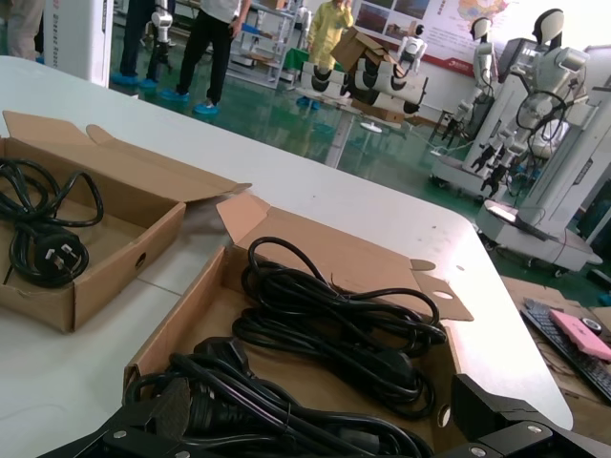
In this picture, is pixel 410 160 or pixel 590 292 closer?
pixel 590 292

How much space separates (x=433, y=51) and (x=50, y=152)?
4.96 m

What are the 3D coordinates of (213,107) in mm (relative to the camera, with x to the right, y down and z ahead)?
(-760, -1003, 3025)

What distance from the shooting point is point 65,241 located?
32.5 cm

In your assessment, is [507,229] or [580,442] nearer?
[580,442]

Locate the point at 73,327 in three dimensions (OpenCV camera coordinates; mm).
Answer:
(-188, 78, 298)

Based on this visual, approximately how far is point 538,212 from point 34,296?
7.225 ft

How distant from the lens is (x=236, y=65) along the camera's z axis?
14.865ft

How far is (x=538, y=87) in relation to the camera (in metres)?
1.88

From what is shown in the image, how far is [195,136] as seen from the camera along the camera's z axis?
770 mm

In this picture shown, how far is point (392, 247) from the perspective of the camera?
1.941ft

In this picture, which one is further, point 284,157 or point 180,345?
point 284,157

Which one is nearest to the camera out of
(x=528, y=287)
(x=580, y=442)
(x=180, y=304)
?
(x=580, y=442)

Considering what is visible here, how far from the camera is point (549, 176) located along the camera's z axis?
194.3cm

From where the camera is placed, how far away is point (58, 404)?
0.25 meters

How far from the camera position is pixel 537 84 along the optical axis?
6.190ft

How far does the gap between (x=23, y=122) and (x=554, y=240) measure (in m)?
2.26

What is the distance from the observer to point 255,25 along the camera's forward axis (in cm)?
438.4

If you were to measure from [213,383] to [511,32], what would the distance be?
5.23 m

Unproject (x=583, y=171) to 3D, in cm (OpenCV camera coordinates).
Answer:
(138.8, -29.9, 185.5)

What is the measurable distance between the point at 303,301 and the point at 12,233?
0.30 metres

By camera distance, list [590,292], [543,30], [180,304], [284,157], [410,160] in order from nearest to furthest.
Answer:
[180,304] → [284,157] → [543,30] → [590,292] → [410,160]

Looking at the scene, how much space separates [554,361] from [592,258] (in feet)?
4.16
